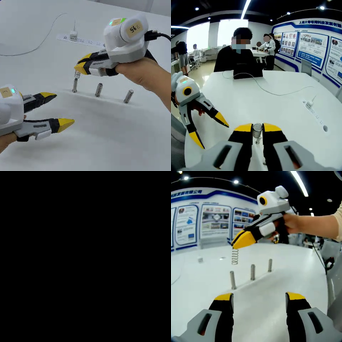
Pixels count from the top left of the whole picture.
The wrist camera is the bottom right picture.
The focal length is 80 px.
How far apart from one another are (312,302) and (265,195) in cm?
30.6

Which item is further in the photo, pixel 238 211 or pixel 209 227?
pixel 238 211

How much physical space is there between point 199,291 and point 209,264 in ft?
0.774

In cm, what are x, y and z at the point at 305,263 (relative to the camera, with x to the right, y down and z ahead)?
(34.7, 4.5, 45.1)

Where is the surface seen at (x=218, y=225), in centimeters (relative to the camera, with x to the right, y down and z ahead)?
(-107.9, -90.7, 184.6)

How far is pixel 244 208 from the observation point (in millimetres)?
2231

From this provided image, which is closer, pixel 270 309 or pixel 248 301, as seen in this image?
pixel 270 309

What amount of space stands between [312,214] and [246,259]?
500.4cm

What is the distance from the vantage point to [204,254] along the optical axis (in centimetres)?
56.5

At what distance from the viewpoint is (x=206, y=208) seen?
1.418 metres

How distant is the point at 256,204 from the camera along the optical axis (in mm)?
2520

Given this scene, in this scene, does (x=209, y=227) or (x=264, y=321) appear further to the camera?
(x=209, y=227)

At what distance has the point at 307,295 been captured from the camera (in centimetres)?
16.7

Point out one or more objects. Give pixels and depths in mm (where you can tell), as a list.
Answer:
- bare pin (233,279): 197 mm
- spring (235,256)

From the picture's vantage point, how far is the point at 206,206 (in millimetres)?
1376

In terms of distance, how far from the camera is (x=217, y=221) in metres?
1.772

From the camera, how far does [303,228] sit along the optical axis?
0.185 meters

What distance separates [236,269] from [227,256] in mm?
237
